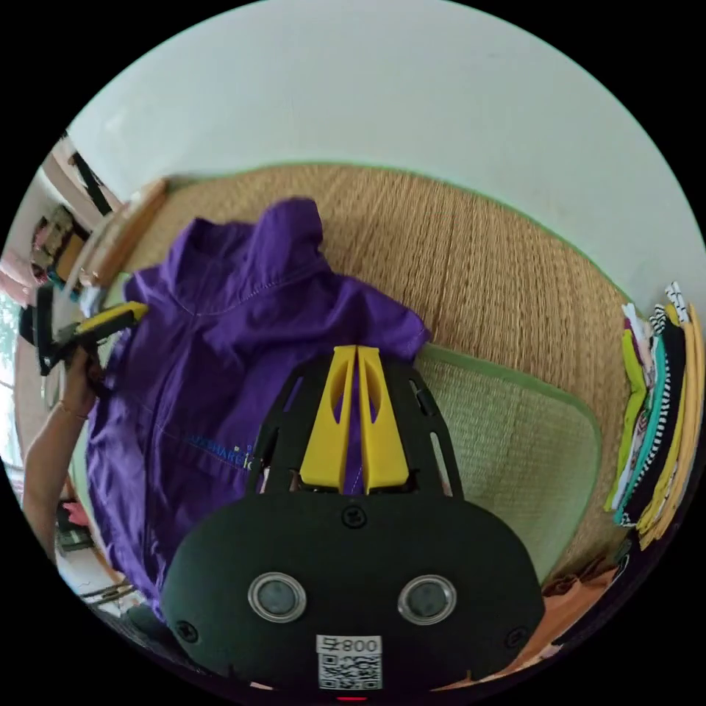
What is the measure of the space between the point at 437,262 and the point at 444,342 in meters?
0.100

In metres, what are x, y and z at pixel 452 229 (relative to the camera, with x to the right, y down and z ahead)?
(0.130, -0.176, 0.233)

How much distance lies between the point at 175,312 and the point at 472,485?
0.405 m

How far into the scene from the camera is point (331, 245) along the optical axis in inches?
9.26

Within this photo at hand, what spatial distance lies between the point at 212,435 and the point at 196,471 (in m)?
0.053

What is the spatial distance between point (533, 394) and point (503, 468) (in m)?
0.085

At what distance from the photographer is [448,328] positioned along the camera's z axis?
0.206 m

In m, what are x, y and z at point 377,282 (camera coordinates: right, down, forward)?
(0.022, -0.084, 0.220)

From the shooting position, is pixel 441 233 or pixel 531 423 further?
pixel 441 233

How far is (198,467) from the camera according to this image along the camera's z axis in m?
0.170

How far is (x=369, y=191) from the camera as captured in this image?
0.830ft

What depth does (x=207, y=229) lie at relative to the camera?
0.248m

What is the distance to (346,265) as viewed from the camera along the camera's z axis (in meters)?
0.228

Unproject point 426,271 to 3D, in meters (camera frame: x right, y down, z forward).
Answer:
(0.081, -0.102, 0.220)

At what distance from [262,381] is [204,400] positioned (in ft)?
0.246

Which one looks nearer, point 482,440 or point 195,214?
point 482,440

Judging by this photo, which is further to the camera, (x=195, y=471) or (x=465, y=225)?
(x=465, y=225)

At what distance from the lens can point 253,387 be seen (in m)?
0.188

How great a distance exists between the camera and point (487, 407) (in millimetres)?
174

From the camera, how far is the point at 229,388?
7.46 inches

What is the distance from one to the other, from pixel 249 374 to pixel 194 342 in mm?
83
